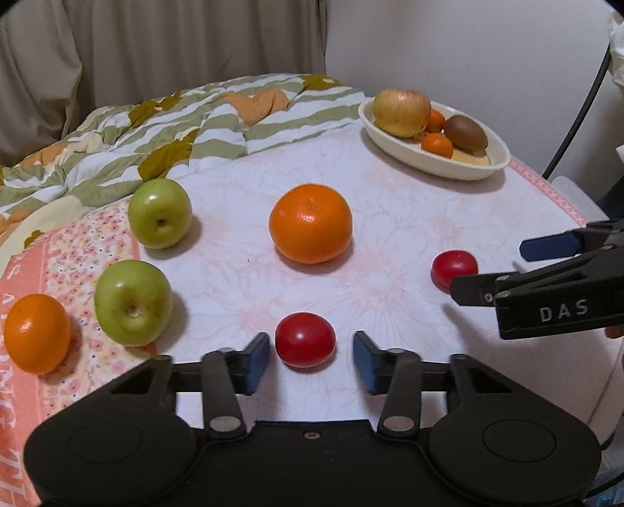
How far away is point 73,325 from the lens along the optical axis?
16.6 centimetres

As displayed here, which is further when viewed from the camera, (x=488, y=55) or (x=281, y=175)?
(x=488, y=55)

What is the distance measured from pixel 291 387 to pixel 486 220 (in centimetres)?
24.0

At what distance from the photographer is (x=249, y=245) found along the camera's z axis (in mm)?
223

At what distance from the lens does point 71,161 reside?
2.010 ft

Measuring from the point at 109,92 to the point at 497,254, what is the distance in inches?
57.04

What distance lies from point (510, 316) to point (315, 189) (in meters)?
0.145

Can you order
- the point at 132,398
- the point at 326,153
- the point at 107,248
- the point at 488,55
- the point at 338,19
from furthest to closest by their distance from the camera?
the point at 338,19
the point at 488,55
the point at 326,153
the point at 107,248
the point at 132,398

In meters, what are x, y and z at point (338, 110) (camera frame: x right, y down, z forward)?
(0.080, -0.438, 0.827)

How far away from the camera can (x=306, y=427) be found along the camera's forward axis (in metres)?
0.060

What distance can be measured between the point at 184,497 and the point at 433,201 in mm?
291

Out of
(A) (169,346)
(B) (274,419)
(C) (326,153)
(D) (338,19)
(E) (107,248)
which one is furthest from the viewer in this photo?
(D) (338,19)

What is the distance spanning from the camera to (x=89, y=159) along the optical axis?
625 mm

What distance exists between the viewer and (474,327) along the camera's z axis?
180mm

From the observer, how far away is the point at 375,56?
98.1 cm

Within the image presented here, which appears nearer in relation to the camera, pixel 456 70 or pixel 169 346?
pixel 169 346

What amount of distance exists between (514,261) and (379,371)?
20.3cm

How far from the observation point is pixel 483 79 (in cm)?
66.6

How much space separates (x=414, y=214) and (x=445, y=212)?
0.114 ft

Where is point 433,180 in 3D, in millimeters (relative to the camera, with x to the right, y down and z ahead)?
(131, -80, 295)

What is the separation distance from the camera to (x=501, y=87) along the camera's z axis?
62.7cm

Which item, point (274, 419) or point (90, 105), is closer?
point (274, 419)

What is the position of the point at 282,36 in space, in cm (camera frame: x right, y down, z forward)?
(-14.9, -109.4, 118.2)
